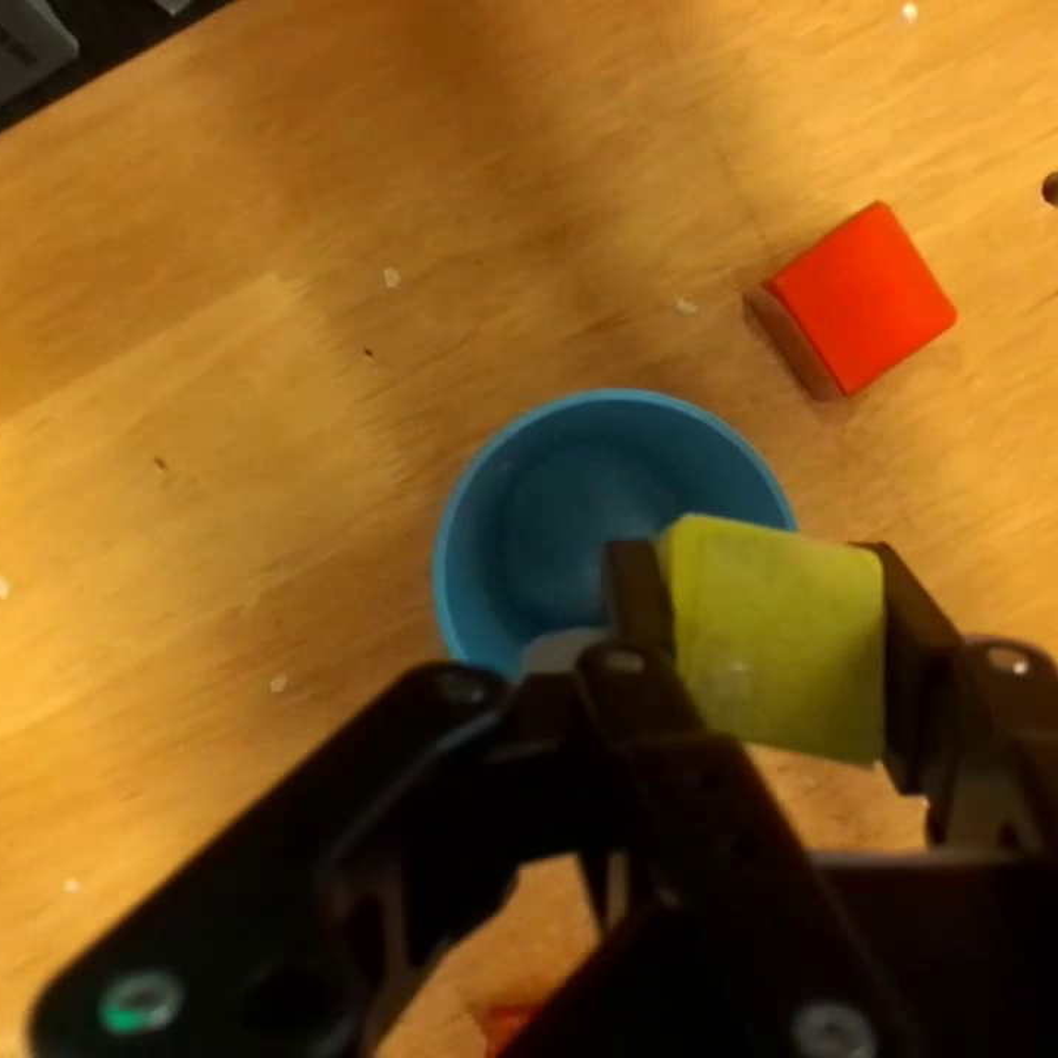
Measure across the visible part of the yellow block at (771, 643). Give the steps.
Physical span ≈ 3.1 cm
Edge pixels: (771, 528), (771, 747)
Apparent span = 747 − 528 = 219 px
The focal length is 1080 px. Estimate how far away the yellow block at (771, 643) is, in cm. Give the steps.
Distance = focal length × physical span ÷ apparent span = 1080 × 3.1 ÷ 219 = 15.3 cm
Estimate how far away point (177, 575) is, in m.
0.327
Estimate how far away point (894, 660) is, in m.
0.145
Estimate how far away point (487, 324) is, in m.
0.326
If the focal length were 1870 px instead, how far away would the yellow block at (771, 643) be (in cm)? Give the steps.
Distance = focal length × physical span ÷ apparent span = 1870 × 3.1 ÷ 219 = 26.5 cm
